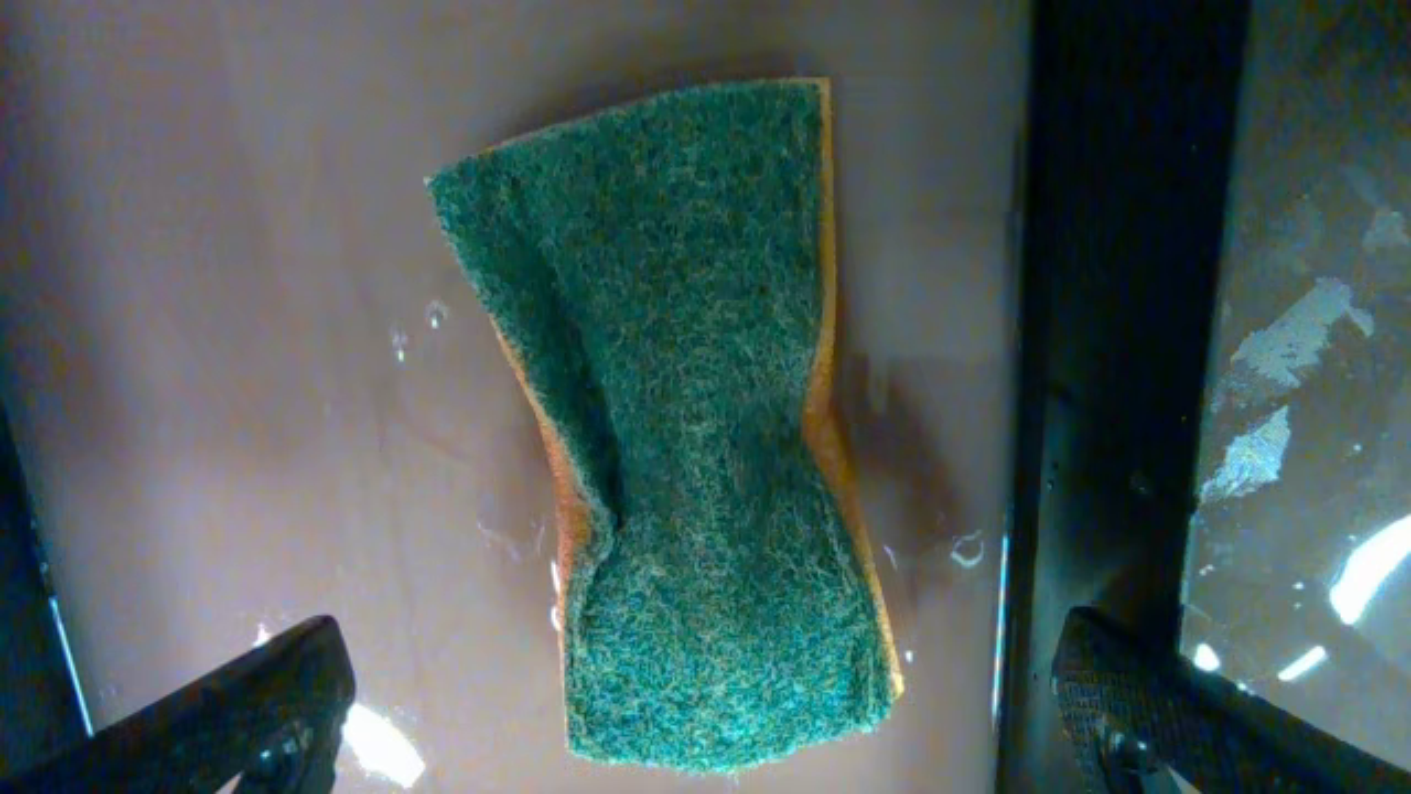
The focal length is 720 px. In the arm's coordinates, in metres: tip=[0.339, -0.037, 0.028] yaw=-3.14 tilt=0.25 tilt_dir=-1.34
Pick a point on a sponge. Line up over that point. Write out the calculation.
Sponge: pixel (640, 221)
Spot straight below the gripper: (705, 630)
Gap right in the image ≈ -0.009 m
Gap up in the image ≈ 0.056 m
Image right, in the arm's axes = (cos(yaw), sin(yaw)) = (cos(-3.14), sin(-3.14)) = (-1.000, -0.002)
Image up, in the arm's axes = (-sin(yaw), cos(yaw)) = (0.002, -1.000)
Move = gap right × image right + gap up × image up = -0.009 × (-1.000, -0.002) + 0.056 × (0.002, -1.000) = (0.009, -0.056) m
New position = tip + move = (0.339, -0.037) + (0.009, -0.056) = (0.348, -0.093) m
Length of the move = √(0.009² + (-0.056)²) = 0.057 m
Lined up to begin with (within 0.02 m)? 0.057 ≥ 0.02, so no
